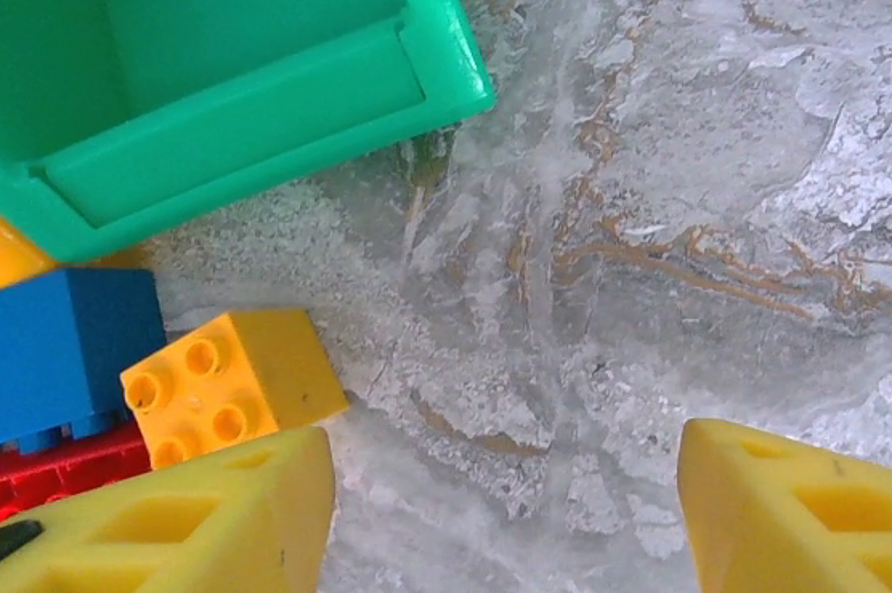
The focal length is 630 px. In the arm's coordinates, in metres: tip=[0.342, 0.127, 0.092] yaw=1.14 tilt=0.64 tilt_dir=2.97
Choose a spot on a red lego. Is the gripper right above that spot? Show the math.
Red lego: pixel (21, 481)
Spot straight below the gripper: (559, 397)
Offset right in the image ≈ -0.139 m
Offset up in the image ≈ -0.019 m
Image right, in the arm's axes = (cos(yaw), sin(yaw)) = (cos(1.14), sin(1.14)) = (0.418, 0.909)
Image up, in the arm's axes = (-sin(yaw), cos(yaw)) = (-0.909, 0.418)
Move = offset right × image right + offset up × image up = -0.139 × (0.418, 0.909) + (-0.019) × (-0.909, 0.418) = (-0.041, -0.134) m
Target = tip + move = (0.342, 0.127) + (-0.041, -0.134) = (0.301, -0.007) m
Distance to move = √((-0.041)² + (-0.134)²) = 0.140 m
Lined up (within 0.02 m)? 0.140 ≥ 0.02, so no
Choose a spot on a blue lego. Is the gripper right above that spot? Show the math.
Blue lego: pixel (64, 329)
Spot straight below the gripper: (559, 397)
Offset right in the image ≈ -0.121 m
Offset up in the image ≈ 0.020 m
Image right, in the arm's axes = (cos(yaw), sin(yaw)) = (cos(1.14), sin(1.14)) = (0.418, 0.909)
Image up, in the arm's axes = (-sin(yaw), cos(yaw)) = (-0.909, 0.418)
Move = offset right × image right + offset up × image up = -0.121 × (0.418, 0.909) + 0.020 × (-0.909, 0.418) = (-0.069, -0.102) m
Target = tip + move = (0.342, 0.127) + (-0.069, -0.102) = (0.273, 0.025) m
Distance to move = √((-0.069)² + (-0.102)²) = 0.123 m
Lined up (within 0.02 m)? 0.123 ≥ 0.02, so no
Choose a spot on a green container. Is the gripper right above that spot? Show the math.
Green container: pixel (214, 40)
Spot straight below the gripper: (559, 397)
Offset right in the image ≈ -0.102 m
Offset up in the image ≈ 0.108 m
Image right, in the arm's axes = (cos(yaw), sin(yaw)) = (cos(1.14), sin(1.14)) = (0.418, 0.909)
Image up, in the arm's axes = (-sin(yaw), cos(yaw)) = (-0.909, 0.418)
Move = offset right × image right + offset up × image up = -0.102 × (0.418, 0.909) + 0.108 × (-0.909, 0.418) = (-0.141, -0.048) m
Target = tip + move = (0.342, 0.127) + (-0.141, -0.048) = (0.201, 0.079) m
Distance to move = √((-0.141)² + (-0.048)²) = 0.149 m
Lined up (within 0.02 m)? 0.149 ≥ 0.02, so no
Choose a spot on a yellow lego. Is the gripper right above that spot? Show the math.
Yellow lego: pixel (246, 377)
Spot straight below the gripper: (559, 397)
Offset right in the image ≈ -0.066 m
Offset up in the image ≈ 0.008 m
Image right, in the arm's axes = (cos(yaw), sin(yaw)) = (cos(1.14), sin(1.14)) = (0.418, 0.909)
Image up, in the arm's axes = (-sin(yaw), cos(yaw)) = (-0.909, 0.418)
Move = offset right × image right + offset up × image up = -0.066 × (0.418, 0.909) + 0.008 × (-0.909, 0.418) = (-0.035, -0.057) m
Target = tip + move = (0.342, 0.127) + (-0.035, -0.057) = (0.307, 0.070) m
Distance to move = √((-0.035)² + (-0.057)²) = 0.067 m
Lined up (within 0.02 m)? 0.067 ≥ 0.02, so no
